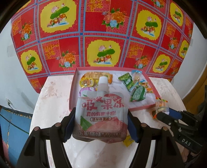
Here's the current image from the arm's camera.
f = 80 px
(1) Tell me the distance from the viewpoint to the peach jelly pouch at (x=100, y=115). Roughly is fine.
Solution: about 9 centimeters
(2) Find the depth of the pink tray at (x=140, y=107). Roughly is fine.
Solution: about 19 centimeters
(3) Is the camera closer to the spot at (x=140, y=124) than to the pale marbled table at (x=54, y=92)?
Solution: yes
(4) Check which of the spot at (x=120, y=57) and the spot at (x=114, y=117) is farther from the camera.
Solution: the spot at (x=120, y=57)
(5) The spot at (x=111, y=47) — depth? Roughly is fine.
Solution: about 24 centimeters
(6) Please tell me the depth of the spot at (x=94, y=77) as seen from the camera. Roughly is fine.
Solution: about 26 centimeters
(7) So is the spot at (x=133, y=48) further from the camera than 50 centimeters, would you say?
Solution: no
